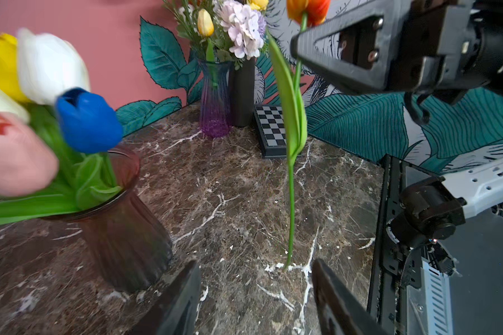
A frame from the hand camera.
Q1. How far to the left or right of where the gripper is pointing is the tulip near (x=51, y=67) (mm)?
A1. Left by 133 mm

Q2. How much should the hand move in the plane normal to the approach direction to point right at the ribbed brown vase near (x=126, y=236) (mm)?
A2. Left by 160 mm and down by 95 mm

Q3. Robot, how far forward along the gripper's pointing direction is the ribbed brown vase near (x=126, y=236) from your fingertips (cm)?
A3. Roughly 10.8 cm

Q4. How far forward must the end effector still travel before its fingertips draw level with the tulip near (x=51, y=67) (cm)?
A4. Roughly 7.3 cm

